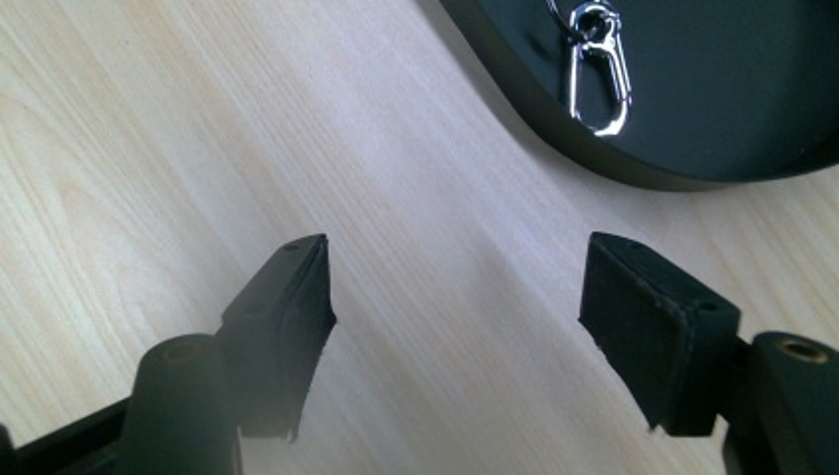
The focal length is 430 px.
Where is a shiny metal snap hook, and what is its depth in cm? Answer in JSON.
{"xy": [602, 40], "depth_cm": 15.4}
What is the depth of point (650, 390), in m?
0.078
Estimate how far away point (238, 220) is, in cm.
15.8
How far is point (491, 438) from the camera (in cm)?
15.5
